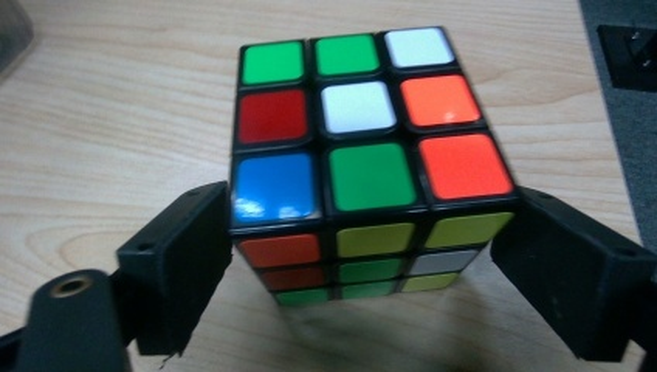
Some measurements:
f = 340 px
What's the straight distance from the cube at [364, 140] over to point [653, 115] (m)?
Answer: 1.264 meters.
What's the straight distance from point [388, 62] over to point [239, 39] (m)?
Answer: 0.137 meters.
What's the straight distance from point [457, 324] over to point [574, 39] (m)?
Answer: 0.159 meters.
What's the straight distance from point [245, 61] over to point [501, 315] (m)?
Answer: 0.103 meters.
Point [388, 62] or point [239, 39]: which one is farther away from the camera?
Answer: Point [239, 39].
